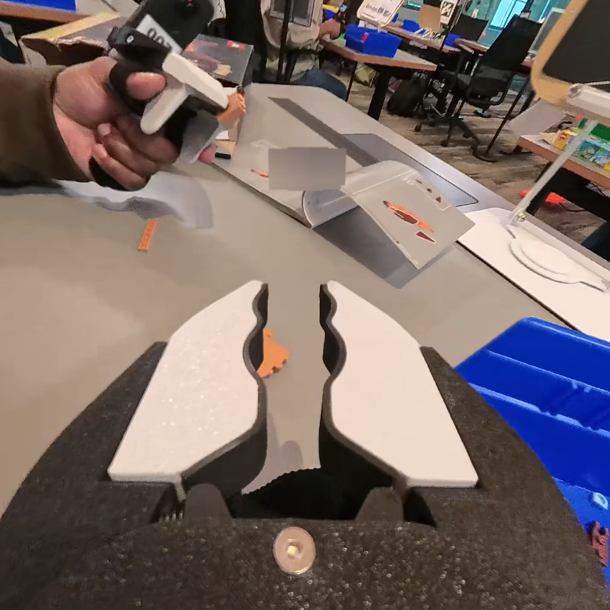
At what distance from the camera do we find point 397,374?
8.7 cm

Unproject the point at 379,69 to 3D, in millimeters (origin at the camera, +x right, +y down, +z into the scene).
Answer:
(476, -1518, 2269)

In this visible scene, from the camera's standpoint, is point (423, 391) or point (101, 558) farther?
point (423, 391)

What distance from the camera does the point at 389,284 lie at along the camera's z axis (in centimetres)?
34.3

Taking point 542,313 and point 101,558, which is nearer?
point 101,558

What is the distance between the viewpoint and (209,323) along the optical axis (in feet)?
0.331

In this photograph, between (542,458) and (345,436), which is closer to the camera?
(345,436)

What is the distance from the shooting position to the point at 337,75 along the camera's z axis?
16.406ft

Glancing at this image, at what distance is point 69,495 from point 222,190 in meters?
0.387

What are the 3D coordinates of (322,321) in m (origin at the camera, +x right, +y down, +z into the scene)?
(0.006, 0.006, 0.128)

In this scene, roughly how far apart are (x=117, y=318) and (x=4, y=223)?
0.151 metres

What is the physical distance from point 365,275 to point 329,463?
0.927 ft

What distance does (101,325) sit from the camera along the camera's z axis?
238 mm

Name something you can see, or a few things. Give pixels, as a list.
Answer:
- flat orange lego wedge (272, 353)

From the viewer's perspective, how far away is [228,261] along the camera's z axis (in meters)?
0.315

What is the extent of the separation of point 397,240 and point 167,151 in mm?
220

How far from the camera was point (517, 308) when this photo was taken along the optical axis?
1.181ft

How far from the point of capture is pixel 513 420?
8.11 inches
